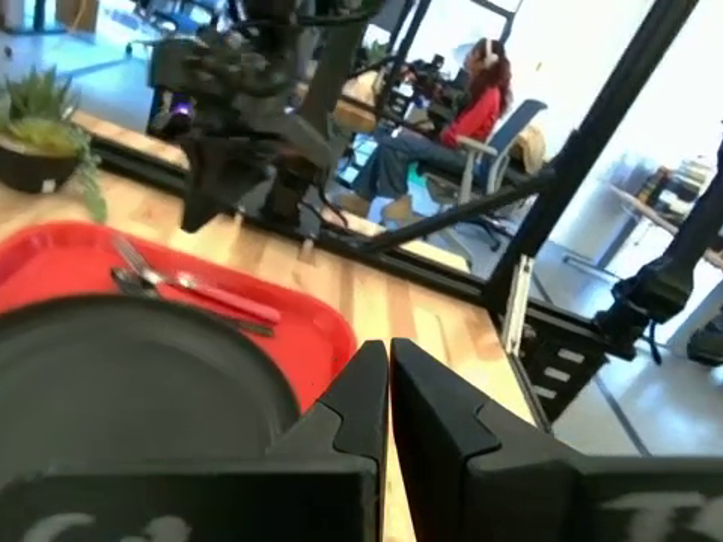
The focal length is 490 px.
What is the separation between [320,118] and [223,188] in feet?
0.890

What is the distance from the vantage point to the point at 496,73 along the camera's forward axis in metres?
2.781

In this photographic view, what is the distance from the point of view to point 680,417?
280.8 centimetres

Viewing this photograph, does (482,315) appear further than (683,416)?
No

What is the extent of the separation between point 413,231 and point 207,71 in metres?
0.436

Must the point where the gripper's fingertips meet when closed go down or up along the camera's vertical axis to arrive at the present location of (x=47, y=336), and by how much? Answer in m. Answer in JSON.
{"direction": "down", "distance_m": 0.030}

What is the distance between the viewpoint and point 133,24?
12.417 feet

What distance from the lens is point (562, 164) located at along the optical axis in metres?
0.686

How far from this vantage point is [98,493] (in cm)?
3.5

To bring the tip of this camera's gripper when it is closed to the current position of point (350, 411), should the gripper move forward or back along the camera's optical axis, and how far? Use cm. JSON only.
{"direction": "back", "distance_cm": 3.9}

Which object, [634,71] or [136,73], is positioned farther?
[136,73]

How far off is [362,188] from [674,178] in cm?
234.1

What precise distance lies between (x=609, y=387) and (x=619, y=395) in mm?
64

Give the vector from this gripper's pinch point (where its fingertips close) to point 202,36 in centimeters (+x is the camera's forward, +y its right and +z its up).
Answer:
(23.3, -11.9, 18.7)

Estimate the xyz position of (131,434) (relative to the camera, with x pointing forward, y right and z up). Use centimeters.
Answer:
(35.1, -17.0, -12.1)

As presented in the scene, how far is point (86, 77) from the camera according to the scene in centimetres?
325.9

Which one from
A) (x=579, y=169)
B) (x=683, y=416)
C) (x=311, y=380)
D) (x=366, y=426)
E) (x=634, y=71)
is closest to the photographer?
(x=366, y=426)

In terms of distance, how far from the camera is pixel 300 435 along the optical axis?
0.063 meters

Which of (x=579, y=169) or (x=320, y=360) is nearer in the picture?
(x=320, y=360)

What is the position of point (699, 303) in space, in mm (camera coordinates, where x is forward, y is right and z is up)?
(3319, 2253, -217)

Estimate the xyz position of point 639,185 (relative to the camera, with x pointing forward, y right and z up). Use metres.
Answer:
(3.867, 2.157, 0.662)

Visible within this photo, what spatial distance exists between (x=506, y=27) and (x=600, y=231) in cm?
180.3

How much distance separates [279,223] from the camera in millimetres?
714

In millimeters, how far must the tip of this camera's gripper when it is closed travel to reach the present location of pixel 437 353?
528

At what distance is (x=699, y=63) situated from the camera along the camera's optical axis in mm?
3895

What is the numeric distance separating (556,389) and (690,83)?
13.699 ft

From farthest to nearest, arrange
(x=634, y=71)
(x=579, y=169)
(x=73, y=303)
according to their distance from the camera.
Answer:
(x=579, y=169) > (x=634, y=71) > (x=73, y=303)
